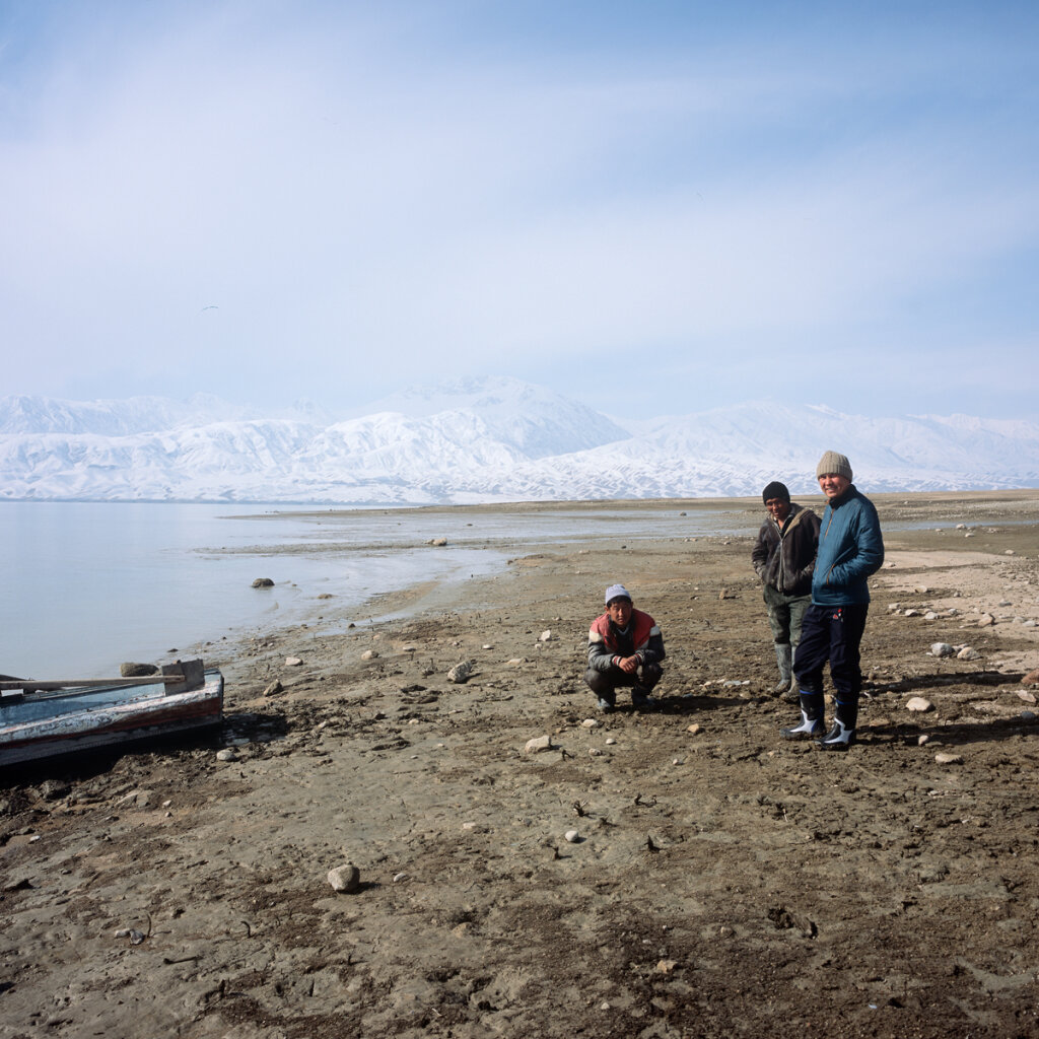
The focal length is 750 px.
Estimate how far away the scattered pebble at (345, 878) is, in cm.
416.4
